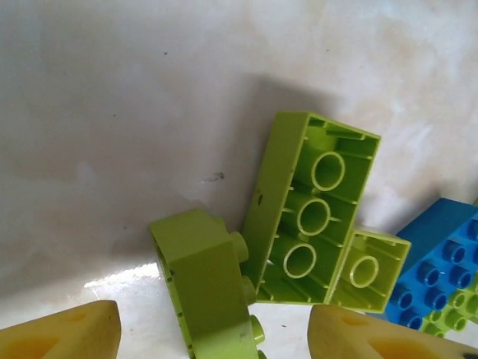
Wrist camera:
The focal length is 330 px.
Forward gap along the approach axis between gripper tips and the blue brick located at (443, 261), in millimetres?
48 millimetres.
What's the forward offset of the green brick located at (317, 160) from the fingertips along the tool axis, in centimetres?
3.0 centimetres.
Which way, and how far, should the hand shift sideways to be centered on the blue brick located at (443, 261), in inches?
Right: 4.0 inches.
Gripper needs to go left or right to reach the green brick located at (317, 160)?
Right.
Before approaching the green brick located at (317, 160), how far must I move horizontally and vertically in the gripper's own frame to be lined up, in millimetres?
Right: 33 millimetres / up: 38 millimetres.
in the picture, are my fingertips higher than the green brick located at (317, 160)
No.
